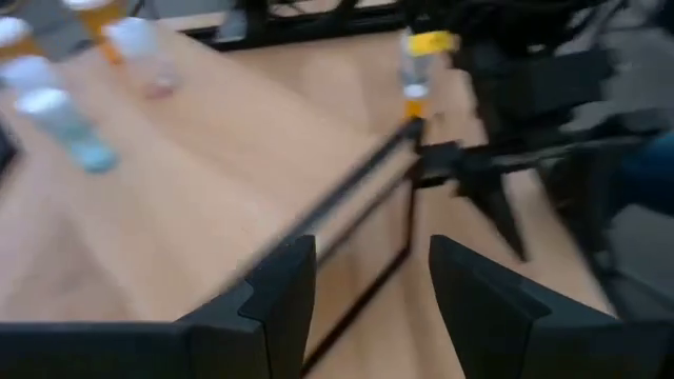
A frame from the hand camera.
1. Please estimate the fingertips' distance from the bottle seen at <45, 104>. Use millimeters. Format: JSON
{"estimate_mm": 241}
